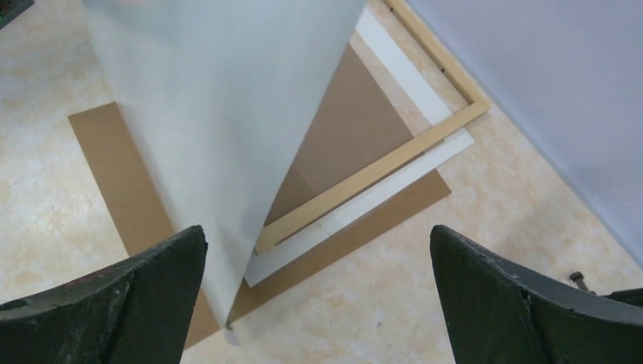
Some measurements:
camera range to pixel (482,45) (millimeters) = 619
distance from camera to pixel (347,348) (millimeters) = 422
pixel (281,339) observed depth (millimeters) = 410
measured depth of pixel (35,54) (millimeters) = 467
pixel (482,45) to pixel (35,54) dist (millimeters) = 650
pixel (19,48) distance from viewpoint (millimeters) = 466
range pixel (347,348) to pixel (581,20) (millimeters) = 519
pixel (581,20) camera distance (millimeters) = 488
